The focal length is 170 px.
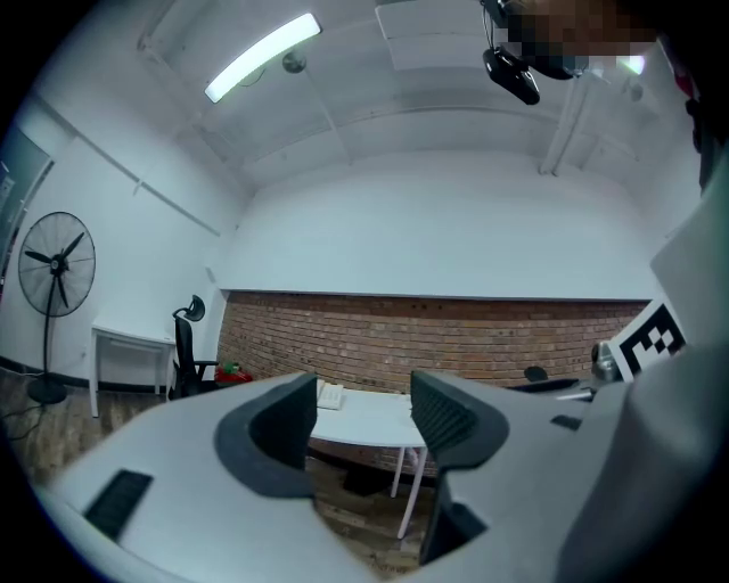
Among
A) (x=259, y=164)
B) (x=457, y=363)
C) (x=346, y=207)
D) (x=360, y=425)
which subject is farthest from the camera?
(x=259, y=164)

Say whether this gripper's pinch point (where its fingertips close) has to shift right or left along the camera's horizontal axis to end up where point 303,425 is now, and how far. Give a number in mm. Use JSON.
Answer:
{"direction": "left", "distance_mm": 40}

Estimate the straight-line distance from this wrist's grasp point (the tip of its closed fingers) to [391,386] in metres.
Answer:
1.19

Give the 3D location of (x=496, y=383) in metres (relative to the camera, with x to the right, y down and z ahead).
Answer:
(0.887, 0.632, 0.917)

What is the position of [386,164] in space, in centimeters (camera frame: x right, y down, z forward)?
(23.3, -136.9, 161.8)

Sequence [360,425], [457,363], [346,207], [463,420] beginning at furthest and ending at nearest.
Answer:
[346,207]
[457,363]
[360,425]
[463,420]

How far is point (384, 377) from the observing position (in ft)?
3.74

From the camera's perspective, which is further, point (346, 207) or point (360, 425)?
point (346, 207)

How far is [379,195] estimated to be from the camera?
1.49 meters

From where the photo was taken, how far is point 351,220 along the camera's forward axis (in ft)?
4.86

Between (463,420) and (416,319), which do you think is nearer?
(463,420)

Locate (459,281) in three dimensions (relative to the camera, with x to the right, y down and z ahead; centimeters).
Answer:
(63.3, -5.7, 106.9)

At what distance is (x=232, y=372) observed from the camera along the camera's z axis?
1.34 m

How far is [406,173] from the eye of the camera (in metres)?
1.50

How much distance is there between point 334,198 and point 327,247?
0.61 meters

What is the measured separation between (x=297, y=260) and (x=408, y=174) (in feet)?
4.45

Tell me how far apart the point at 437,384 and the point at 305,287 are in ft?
4.68

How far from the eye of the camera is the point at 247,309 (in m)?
1.73

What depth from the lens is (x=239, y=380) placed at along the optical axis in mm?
1315

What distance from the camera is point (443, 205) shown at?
4.167ft

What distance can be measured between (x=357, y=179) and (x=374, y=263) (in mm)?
1071

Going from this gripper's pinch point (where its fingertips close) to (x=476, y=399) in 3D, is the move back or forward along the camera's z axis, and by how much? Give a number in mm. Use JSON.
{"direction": "back", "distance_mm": 56}

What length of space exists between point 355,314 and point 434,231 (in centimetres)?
89.1

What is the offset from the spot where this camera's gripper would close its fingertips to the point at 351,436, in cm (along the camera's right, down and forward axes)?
(-5.5, 44.4, 36.8)

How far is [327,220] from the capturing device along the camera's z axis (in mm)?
1570

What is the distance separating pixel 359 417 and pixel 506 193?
76.96 inches

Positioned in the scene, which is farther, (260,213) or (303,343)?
(260,213)
